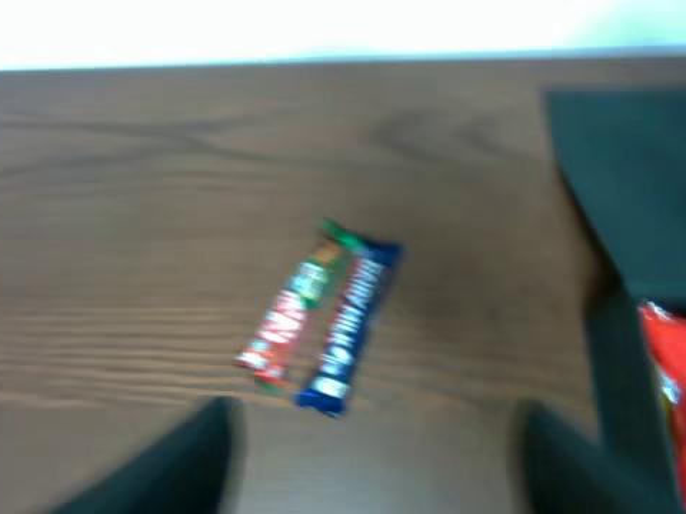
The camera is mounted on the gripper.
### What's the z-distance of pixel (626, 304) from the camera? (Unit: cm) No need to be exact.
Approximately 30 centimetres

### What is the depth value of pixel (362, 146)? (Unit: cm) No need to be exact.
Approximately 45 centimetres

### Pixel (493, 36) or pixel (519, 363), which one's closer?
Pixel (519, 363)

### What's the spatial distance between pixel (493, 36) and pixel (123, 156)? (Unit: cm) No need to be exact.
Approximately 40 centimetres

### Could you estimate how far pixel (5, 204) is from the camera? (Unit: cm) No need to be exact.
Approximately 46 centimetres

